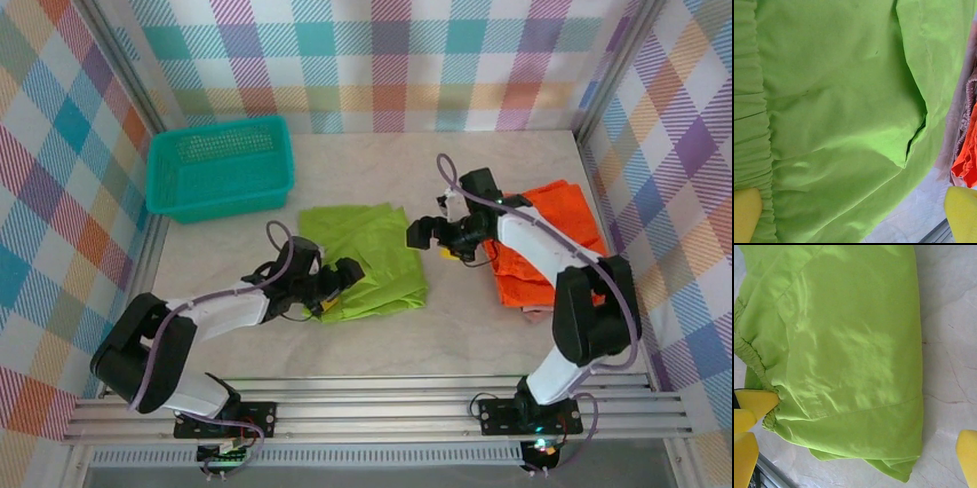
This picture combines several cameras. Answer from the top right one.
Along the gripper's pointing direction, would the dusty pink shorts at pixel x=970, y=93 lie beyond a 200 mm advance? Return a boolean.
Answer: true
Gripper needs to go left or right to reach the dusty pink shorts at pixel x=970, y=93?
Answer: Hmm, right.
